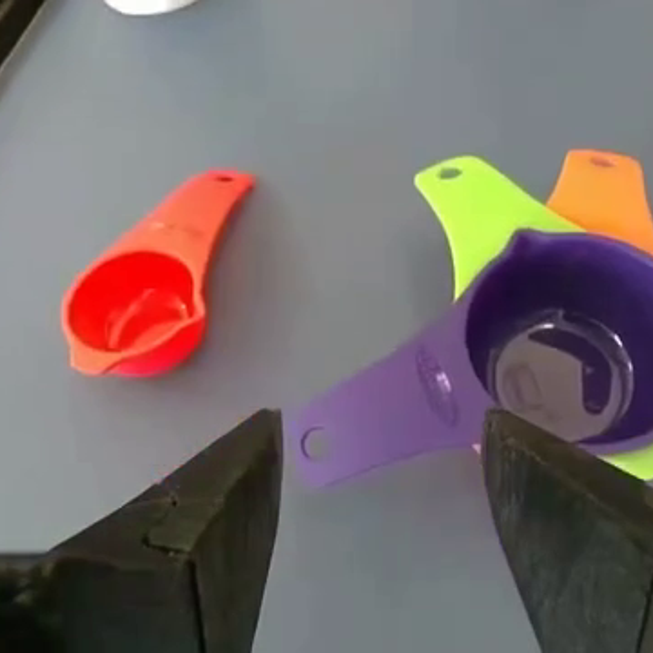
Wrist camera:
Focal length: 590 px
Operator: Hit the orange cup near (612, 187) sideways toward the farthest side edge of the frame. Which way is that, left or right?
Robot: left
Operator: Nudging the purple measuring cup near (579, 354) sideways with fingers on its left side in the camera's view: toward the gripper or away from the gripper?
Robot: away from the gripper
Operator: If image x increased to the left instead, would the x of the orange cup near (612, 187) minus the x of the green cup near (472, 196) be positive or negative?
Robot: negative
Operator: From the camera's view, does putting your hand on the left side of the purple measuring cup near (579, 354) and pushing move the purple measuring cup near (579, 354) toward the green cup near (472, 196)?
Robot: no
